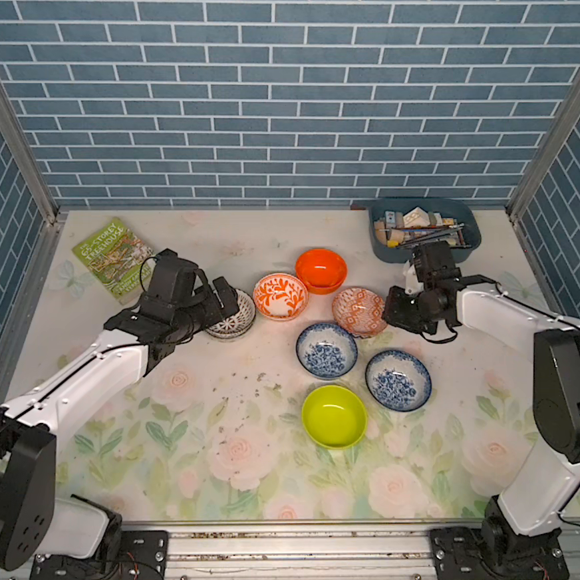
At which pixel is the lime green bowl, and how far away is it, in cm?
(336, 417), 89.3 cm
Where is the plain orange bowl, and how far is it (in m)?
(320, 271), 1.080 m
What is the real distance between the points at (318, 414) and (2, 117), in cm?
88.2
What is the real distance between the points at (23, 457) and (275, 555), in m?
0.503
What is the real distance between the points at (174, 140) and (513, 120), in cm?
75.2
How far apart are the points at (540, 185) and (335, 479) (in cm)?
84.6
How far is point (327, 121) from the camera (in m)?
1.074
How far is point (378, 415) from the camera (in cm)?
89.9
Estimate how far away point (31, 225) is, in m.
1.197
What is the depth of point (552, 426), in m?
0.518
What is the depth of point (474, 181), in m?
1.210
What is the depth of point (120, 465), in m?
0.841
